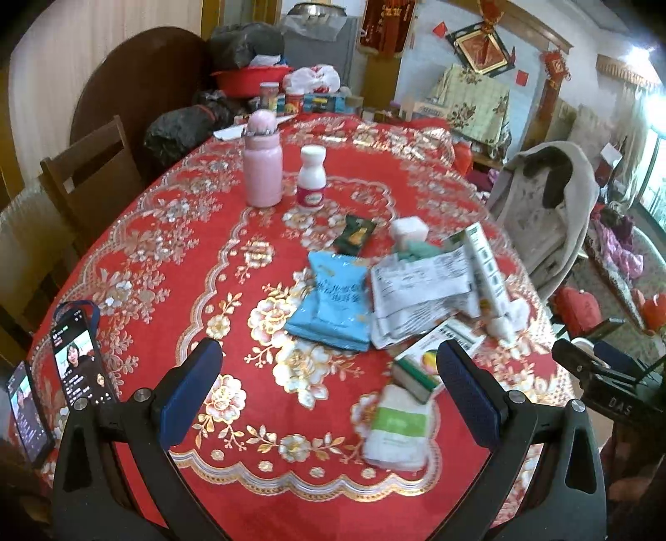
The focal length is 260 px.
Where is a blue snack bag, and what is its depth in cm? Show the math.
Position in the image: (333, 300)
Endpoints: (318, 296), (367, 294)
Size in the image = sqrt((367 - 318)**2 + (296 - 294)**2) = 49 px
Physical size ~ 5.6 cm
Depth = focal length * physical size / size in the image = 260 * 5.6 / 49 = 29.7 cm
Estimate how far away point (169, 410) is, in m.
0.062
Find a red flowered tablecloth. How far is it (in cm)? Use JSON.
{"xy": [175, 266], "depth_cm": 32.0}
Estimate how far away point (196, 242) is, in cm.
35.8
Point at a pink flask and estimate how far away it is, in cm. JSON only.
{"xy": [262, 166], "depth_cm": 37.8}
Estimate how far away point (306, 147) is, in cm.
37.9
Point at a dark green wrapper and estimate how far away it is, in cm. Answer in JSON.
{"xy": [356, 232], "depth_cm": 37.9}
